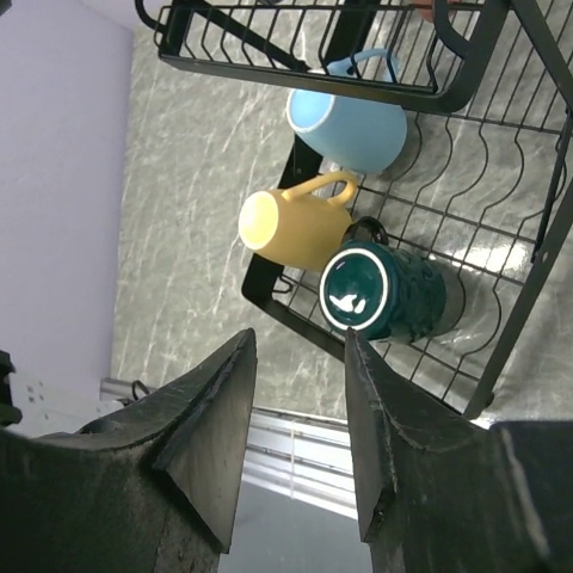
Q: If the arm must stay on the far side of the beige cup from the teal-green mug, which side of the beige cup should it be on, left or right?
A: left
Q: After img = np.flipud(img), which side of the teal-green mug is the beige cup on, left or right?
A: left
